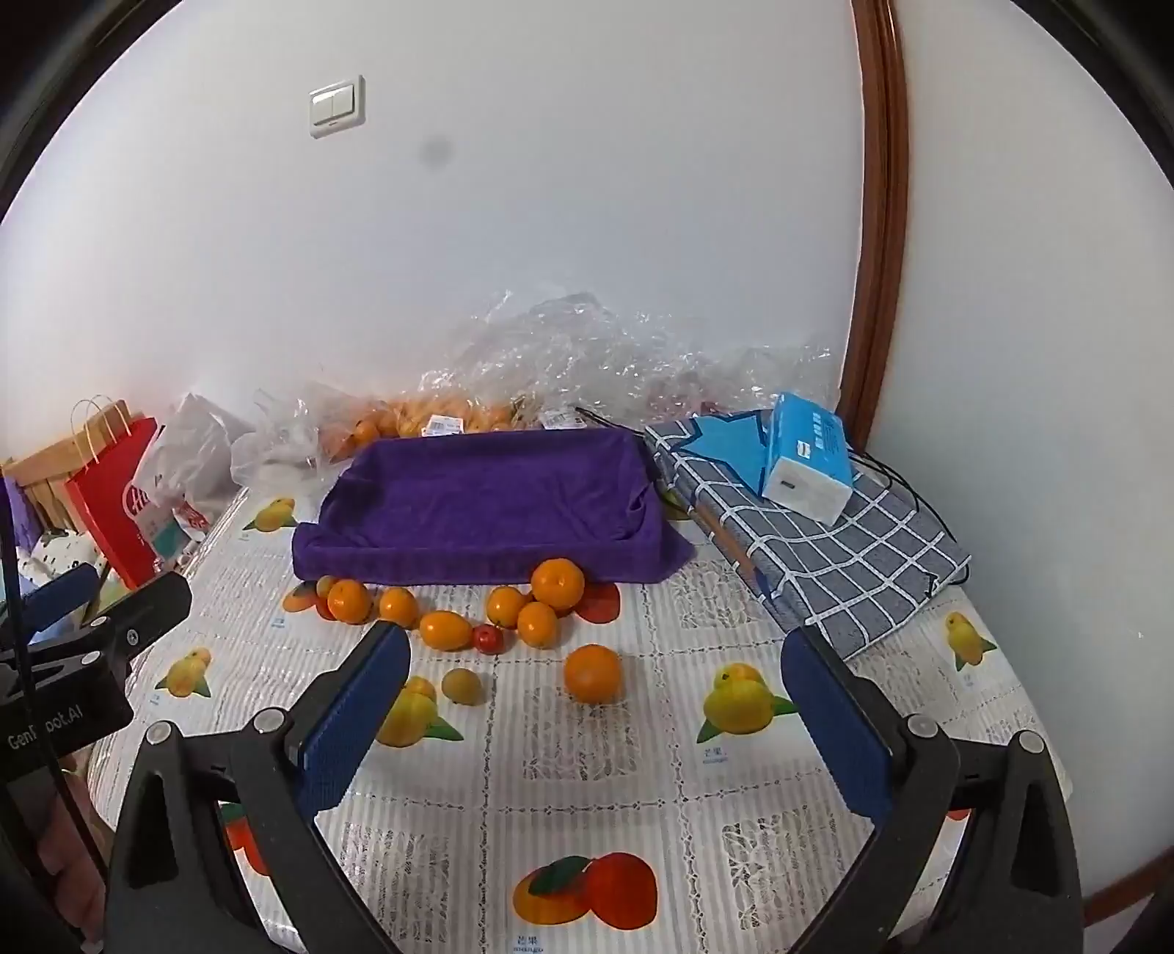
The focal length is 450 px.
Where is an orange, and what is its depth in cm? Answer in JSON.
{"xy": [556, 584], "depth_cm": 35.2}
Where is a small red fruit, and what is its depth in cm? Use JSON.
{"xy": [486, 637], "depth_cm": 32.7}
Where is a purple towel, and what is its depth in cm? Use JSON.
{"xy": [470, 508], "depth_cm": 47.5}
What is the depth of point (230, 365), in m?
0.589
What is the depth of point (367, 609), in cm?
34.9
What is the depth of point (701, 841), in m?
0.212
